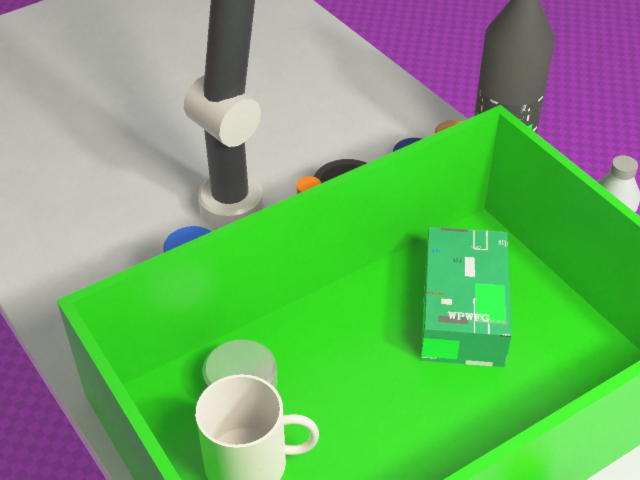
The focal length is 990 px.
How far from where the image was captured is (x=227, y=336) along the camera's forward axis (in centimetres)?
121.0

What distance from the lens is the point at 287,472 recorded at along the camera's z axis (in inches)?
42.41

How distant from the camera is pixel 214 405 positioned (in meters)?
1.059

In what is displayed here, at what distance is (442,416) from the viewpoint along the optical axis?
112.7cm

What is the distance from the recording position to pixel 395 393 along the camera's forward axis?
1149 mm

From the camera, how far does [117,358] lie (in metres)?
1.126

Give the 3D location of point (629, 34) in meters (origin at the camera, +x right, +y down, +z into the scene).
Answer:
(0.869, -0.577, 2.776)

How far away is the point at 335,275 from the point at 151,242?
0.257m

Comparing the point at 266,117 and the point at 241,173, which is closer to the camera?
the point at 241,173

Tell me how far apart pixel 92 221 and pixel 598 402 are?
732 millimetres

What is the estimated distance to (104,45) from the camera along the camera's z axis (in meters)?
1.648

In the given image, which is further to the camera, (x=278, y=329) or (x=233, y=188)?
(x=233, y=188)

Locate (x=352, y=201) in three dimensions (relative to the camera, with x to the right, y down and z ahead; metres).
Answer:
(0.039, -0.046, 1.189)

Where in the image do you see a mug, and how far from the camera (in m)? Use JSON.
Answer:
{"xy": [246, 422], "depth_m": 1.106}

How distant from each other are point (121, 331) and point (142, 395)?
0.308 ft

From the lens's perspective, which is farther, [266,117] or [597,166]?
[597,166]

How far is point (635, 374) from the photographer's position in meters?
0.961

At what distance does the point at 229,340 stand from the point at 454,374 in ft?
0.900
